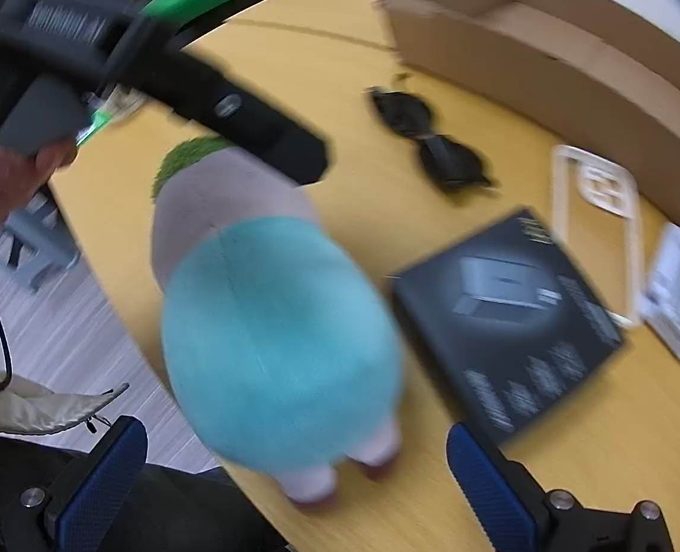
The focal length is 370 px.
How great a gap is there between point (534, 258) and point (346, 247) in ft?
0.379

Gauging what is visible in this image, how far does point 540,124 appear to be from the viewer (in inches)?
10.39

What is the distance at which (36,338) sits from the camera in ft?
3.584

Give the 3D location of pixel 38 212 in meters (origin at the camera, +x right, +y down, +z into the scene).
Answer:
(-1.349, -0.333, 1.232)

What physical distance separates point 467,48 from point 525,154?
105 millimetres

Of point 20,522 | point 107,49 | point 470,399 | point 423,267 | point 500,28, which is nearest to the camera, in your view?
point 20,522

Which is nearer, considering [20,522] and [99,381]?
[20,522]

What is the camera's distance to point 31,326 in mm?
1129

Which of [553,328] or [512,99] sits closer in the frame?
[553,328]

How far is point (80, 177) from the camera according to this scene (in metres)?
0.336

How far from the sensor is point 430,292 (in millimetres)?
154

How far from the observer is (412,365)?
0.188 m

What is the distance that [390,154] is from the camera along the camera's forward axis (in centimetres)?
26.4

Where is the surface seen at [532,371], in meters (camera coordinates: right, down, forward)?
(0.079, 0.036, 0.130)

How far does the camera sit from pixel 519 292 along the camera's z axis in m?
0.148

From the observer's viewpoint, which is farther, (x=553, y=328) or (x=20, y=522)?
(x=553, y=328)

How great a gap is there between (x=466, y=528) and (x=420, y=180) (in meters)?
0.216

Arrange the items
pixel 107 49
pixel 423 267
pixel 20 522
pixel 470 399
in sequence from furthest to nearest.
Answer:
1. pixel 423 267
2. pixel 470 399
3. pixel 107 49
4. pixel 20 522

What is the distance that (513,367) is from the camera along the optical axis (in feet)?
0.434

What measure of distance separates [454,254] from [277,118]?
10.3cm

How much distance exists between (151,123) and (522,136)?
377 millimetres

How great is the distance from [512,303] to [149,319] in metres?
0.221

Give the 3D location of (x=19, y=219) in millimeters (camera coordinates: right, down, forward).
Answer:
(-1187, -253, 974)
